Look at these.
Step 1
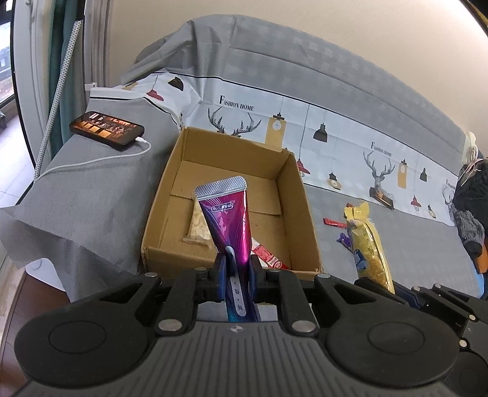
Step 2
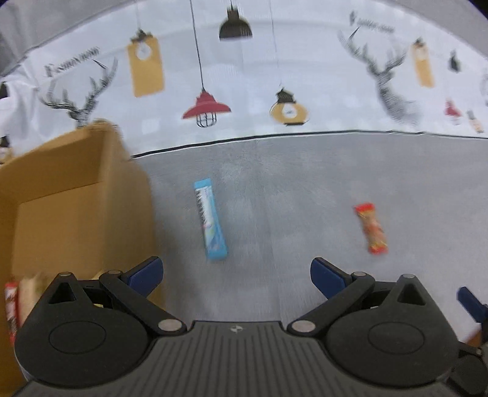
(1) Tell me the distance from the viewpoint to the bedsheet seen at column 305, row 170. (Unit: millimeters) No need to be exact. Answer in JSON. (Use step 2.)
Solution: {"estimate_mm": 310}
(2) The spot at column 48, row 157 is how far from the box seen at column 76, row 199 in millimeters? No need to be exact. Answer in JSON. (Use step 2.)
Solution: {"estimate_mm": 84}
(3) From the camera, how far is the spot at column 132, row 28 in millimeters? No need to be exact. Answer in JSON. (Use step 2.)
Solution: {"estimate_mm": 280}
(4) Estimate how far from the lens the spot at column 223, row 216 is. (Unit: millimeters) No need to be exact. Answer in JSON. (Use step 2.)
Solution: {"estimate_mm": 289}
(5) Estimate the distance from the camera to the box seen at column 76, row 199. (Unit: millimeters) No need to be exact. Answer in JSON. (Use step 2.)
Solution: {"estimate_mm": 271}
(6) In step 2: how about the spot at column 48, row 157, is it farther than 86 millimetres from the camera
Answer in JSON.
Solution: {"estimate": true}
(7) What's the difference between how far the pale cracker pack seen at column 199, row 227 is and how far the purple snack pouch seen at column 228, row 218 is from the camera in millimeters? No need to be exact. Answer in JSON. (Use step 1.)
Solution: {"estimate_mm": 269}
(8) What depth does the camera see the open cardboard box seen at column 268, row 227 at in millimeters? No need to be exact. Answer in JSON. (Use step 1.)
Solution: {"estimate_mm": 510}
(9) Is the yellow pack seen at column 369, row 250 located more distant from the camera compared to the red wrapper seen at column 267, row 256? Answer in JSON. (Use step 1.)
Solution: {"estimate": false}
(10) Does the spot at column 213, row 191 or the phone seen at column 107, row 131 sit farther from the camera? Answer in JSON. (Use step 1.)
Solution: {"estimate": "phone seen at column 107, row 131"}
